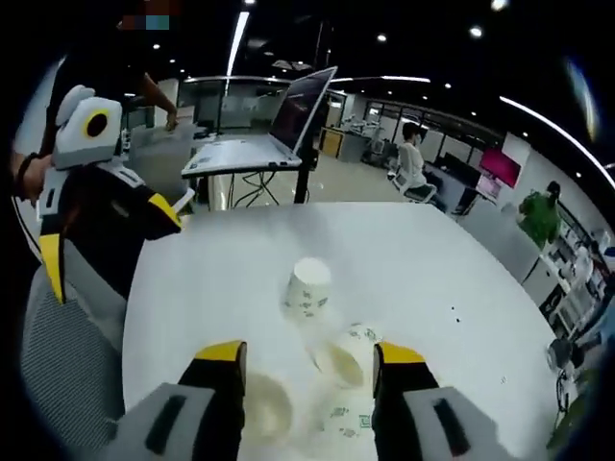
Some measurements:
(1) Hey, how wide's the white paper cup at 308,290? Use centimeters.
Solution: 5.7
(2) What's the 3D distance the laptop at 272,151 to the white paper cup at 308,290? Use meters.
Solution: 0.403
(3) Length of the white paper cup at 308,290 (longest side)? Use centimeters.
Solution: 9.0
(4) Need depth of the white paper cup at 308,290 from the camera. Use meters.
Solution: 0.252
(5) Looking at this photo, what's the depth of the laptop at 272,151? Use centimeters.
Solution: 49.2
